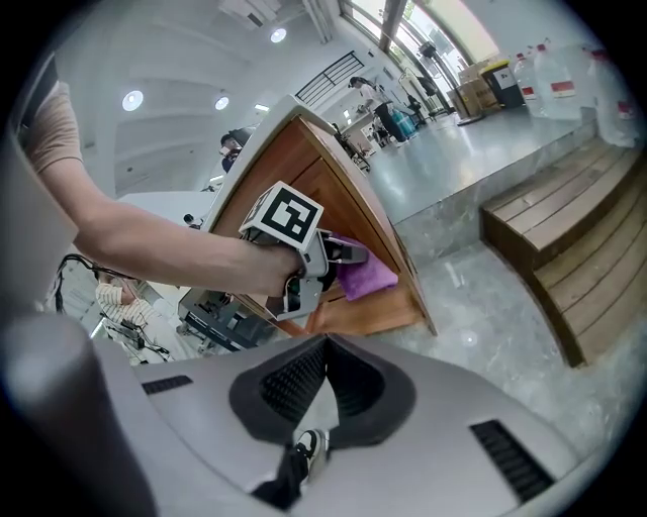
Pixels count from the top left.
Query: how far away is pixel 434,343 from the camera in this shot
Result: Roughly 45.5 cm.
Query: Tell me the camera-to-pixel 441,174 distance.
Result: Roughly 67.1 cm.
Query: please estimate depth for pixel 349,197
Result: Roughly 23.9 cm.
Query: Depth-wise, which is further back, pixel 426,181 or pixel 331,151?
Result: Pixel 426,181.
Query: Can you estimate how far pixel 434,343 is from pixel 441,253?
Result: Roughly 44.1 cm.
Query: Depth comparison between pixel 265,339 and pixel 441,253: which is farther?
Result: Pixel 265,339.
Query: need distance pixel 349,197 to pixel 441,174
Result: Roughly 83.9 cm.
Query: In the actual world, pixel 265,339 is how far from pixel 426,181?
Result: Roughly 160.2 cm.
